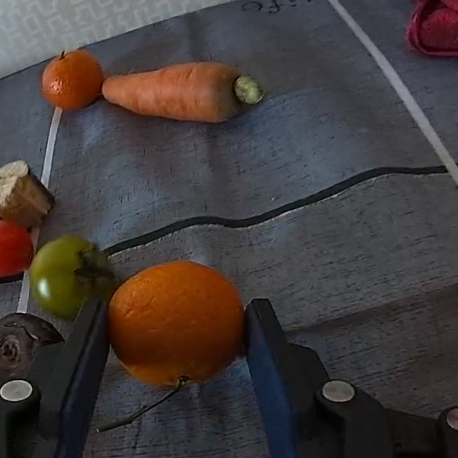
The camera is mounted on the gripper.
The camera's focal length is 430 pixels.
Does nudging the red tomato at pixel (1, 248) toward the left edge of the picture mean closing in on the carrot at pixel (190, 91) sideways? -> no
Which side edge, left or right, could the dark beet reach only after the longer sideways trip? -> right
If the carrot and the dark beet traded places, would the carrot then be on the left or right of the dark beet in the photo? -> left
